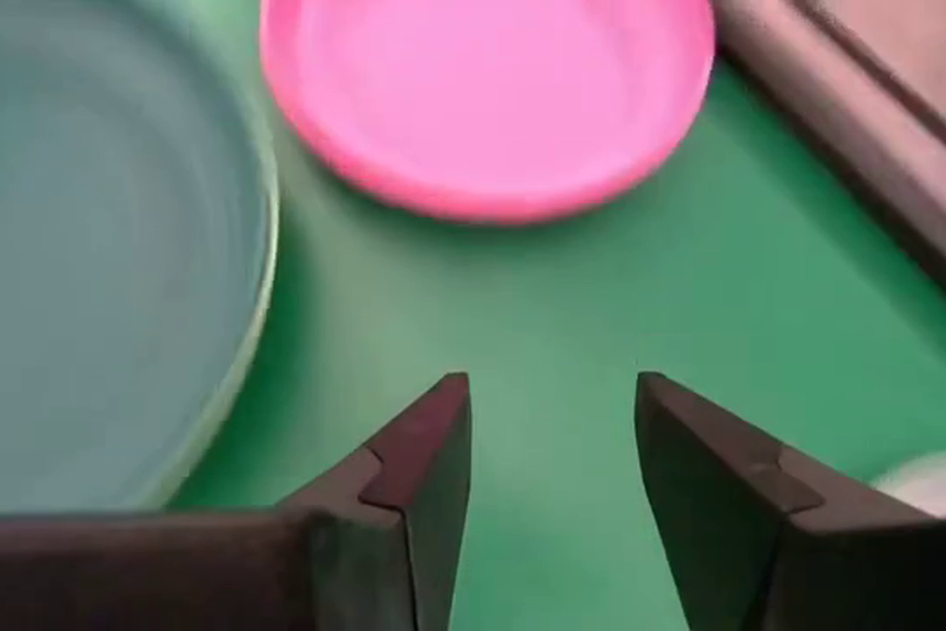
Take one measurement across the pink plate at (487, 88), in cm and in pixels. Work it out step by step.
Actual size ≈ 17.6 cm
Opposite edges: (284, 112), (698, 112)
Size in pixels = 698 - 284 = 414 px
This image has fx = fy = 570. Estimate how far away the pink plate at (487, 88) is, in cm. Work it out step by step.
Depth = focal length × actual size / size in pixels = 570 × 17.6 / 414 = 24.2 cm
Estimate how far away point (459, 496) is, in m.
0.089
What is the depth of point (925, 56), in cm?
30.0
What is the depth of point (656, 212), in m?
0.258
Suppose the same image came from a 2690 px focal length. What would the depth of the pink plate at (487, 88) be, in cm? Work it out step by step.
Depth = focal length × actual size / size in pixels = 2690 × 17.6 / 414 = 114.4 cm
